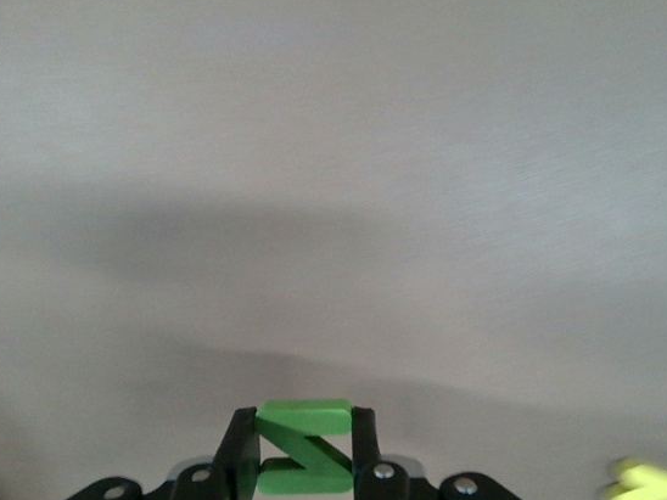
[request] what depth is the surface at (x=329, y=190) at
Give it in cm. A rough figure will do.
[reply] 20
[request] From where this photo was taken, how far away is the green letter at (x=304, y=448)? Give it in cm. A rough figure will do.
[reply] 16
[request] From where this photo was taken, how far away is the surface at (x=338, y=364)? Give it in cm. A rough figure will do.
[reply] 21
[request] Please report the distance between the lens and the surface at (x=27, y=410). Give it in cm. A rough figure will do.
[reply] 22
